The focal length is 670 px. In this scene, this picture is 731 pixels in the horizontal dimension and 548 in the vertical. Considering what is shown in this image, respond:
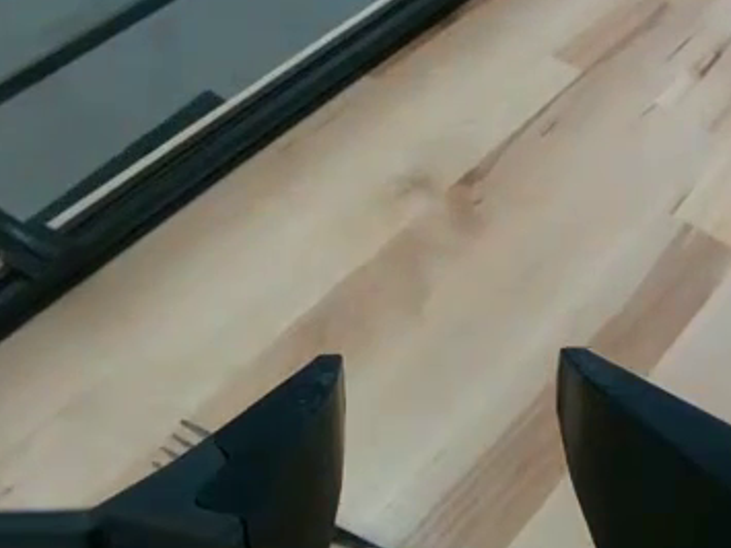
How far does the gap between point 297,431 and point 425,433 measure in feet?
0.674

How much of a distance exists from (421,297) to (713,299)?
133 mm

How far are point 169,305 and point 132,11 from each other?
1705mm

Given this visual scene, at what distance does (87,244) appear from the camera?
32.0cm

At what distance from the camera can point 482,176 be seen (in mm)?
345

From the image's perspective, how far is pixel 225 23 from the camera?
67.31 inches

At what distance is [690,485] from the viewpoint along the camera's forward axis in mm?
67

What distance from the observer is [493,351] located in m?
0.291

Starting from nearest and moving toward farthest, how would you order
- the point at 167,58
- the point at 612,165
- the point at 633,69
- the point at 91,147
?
the point at 612,165 < the point at 633,69 < the point at 91,147 < the point at 167,58

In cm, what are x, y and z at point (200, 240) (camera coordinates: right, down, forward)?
(-8.2, -1.7, 33.4)

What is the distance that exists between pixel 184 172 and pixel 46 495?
0.533 feet

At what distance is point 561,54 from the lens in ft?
1.290

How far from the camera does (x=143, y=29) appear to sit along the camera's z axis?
1.727 meters

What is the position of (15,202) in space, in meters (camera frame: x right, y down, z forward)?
(-0.749, -0.153, 1.443)

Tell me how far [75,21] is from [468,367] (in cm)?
182.5

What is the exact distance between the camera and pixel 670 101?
367mm

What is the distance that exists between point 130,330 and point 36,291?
49mm

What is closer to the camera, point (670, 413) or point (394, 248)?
point (670, 413)

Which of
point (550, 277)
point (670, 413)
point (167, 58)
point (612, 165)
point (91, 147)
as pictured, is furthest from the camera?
point (167, 58)

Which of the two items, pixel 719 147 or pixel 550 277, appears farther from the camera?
pixel 719 147

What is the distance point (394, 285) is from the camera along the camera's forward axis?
12.34 inches

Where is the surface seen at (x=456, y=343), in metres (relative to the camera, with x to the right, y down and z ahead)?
(0.040, 0.030, 0.295)

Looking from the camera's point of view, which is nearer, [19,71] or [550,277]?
[550,277]
